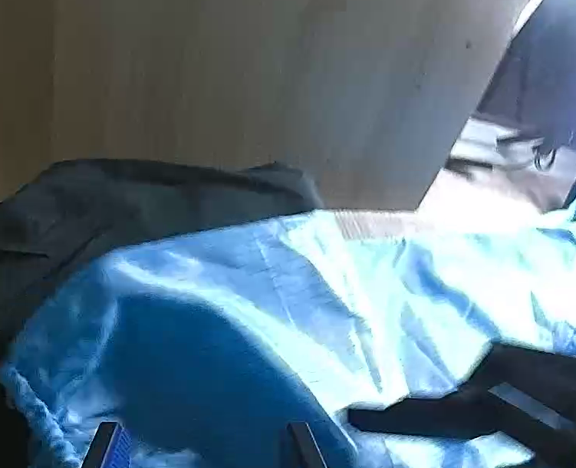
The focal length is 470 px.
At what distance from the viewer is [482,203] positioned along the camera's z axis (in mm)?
609

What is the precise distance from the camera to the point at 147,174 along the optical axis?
26.3 cm

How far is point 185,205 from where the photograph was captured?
25.4 cm

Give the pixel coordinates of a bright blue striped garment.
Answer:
(289, 328)

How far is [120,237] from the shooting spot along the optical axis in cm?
23.0

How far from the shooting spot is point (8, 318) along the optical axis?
0.606 feet

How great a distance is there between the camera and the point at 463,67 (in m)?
0.45

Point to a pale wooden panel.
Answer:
(136,21)

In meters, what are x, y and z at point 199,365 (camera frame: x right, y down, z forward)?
(-0.030, 0.045, 0.155)

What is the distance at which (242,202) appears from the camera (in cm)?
26.3

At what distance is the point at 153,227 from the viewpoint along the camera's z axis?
240 mm
